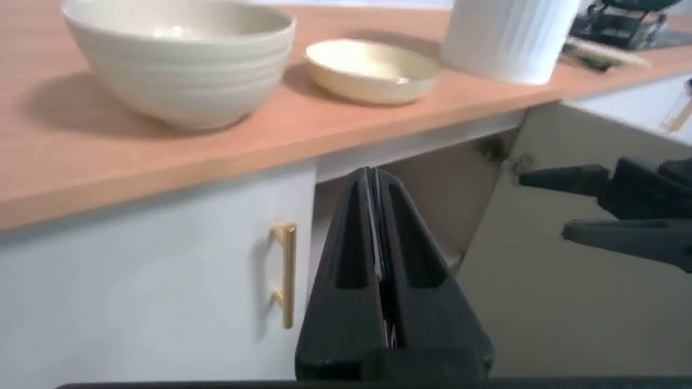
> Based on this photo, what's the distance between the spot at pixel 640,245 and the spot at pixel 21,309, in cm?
About 41.0 centimeters
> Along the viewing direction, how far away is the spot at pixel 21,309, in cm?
About 23.5 centimeters
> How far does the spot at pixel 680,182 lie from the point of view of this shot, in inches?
About 10.8 inches
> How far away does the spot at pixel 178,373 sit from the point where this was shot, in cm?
About 37.6 centimeters
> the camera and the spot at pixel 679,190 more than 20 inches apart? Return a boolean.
False
